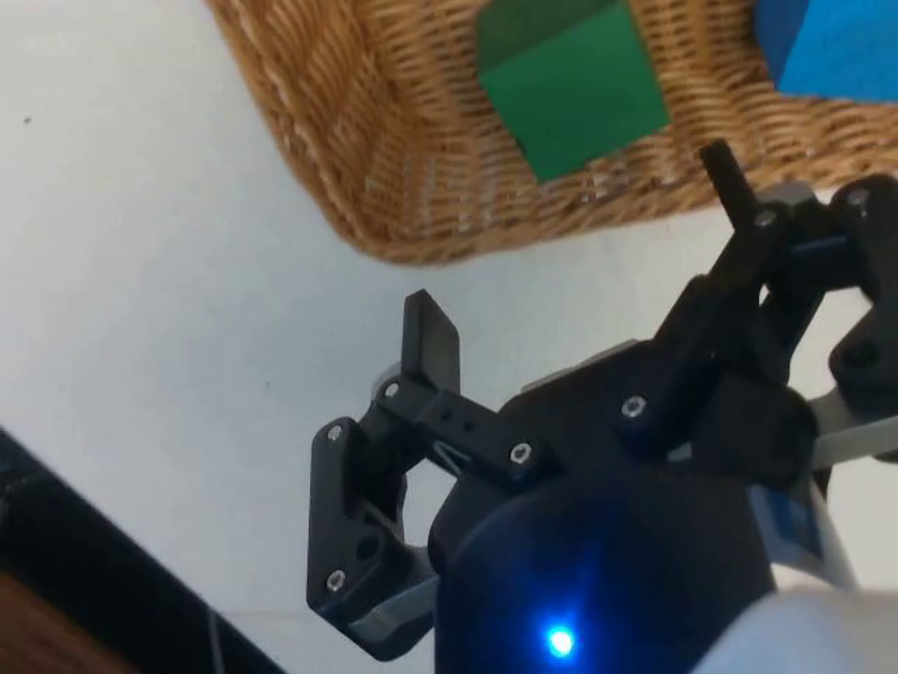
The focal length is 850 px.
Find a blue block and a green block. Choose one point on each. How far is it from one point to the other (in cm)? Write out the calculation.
Blue block: pixel (828, 48), depth ≈ 26.9 cm
Green block: pixel (566, 70), depth ≈ 26.5 cm
Offset in the image plane ≈ 8.3 cm
Depth offset = 26.9 - 26.5 = 0.4 cm
Straight-line distance = √(offset in the image plane² + depth offset²) = √(8.3² + 0.4²) = 8.3 cm
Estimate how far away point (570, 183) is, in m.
0.331
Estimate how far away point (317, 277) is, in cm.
43.1
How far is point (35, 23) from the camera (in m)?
0.345
